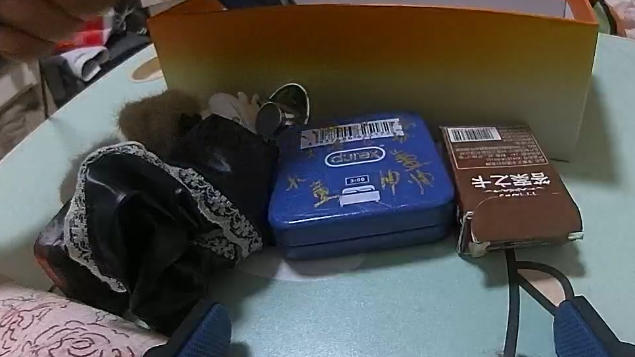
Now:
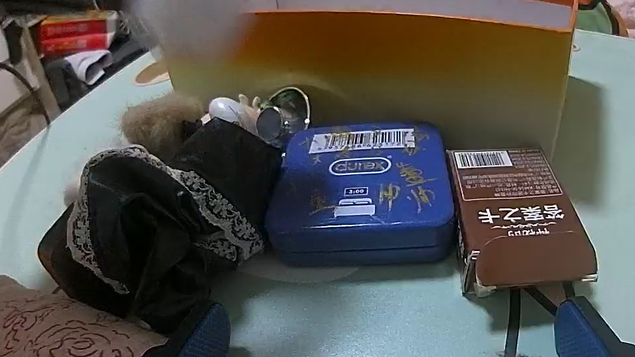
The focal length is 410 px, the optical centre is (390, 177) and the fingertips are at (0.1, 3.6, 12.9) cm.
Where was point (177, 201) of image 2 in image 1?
[175, 199]
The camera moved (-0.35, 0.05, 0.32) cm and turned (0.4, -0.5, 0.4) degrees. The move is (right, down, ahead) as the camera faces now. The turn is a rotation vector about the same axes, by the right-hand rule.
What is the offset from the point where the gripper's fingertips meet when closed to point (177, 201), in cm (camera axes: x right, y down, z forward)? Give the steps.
Same point in image 1: (175, 199)
Lens distortion: too large to triangulate
Depth ≈ 11.5 cm
Right of the camera ≈ -6.6 cm
Down from the camera ≈ 0.8 cm
From the fingertips = (right, down, depth) - fingertips = (-6.6, 0.8, 11.5) - (0.1, 3.6, 12.9) = (-6.7, -2.8, -1.4) cm
Between the fingers? no
